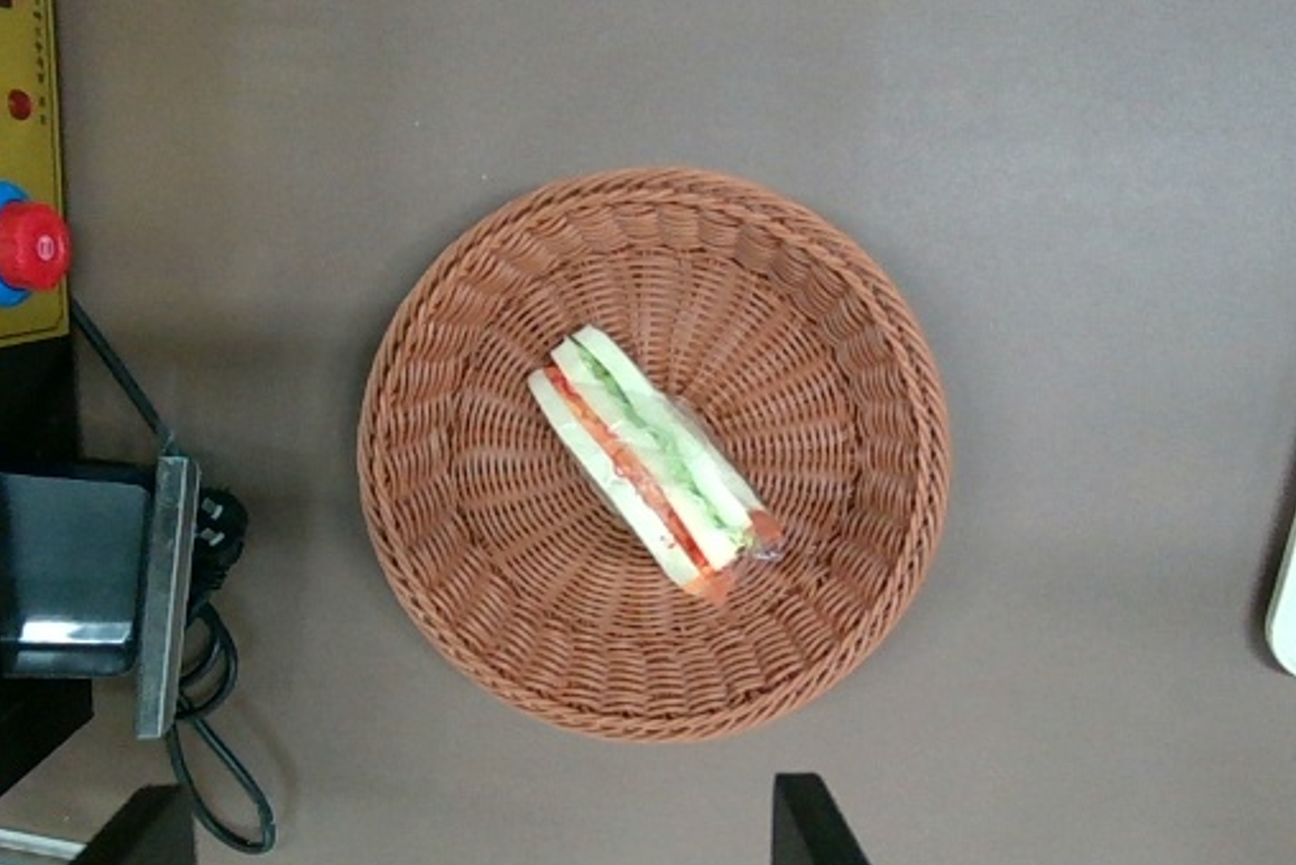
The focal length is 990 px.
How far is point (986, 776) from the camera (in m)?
0.581
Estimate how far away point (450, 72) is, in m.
0.504
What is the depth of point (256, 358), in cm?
54.3
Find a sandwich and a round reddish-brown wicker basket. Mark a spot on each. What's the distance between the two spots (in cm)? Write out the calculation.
Sandwich: pixel (656, 465), depth ≈ 44.7 cm
Round reddish-brown wicker basket: pixel (445, 588), depth ≈ 52.7 cm
Difference across the image ≈ 12.9 cm
Depth difference = 52.7 - 44.7 = 8.0 cm
Straight-line distance = √(difference across the image² + depth difference²) = √(12.9² + 8.0²) = 15.2 cm
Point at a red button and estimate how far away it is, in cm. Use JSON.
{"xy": [31, 246], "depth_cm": 45.8}
